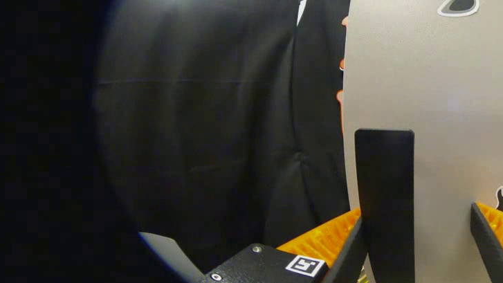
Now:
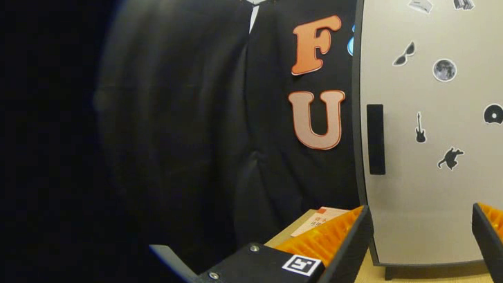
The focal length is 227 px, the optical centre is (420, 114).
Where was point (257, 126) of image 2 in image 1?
[302, 126]
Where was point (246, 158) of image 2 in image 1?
[288, 160]
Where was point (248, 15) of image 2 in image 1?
[294, 9]
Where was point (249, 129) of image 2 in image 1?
[294, 128]
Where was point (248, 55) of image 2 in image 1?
[295, 49]
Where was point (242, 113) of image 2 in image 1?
[287, 111]
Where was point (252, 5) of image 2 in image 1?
out of view
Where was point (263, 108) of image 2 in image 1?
[309, 107]
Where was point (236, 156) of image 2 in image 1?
[276, 157]
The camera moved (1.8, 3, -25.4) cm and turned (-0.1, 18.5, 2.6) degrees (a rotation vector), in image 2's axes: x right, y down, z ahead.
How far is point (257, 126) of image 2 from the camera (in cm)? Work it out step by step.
In image 1: (302, 126)
Lens distortion: too large to triangulate
Estimated depth ≈ 113.3 cm
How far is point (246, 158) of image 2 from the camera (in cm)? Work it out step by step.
In image 1: (288, 160)
Lens distortion: too large to triangulate
Estimated depth ≈ 109.5 cm
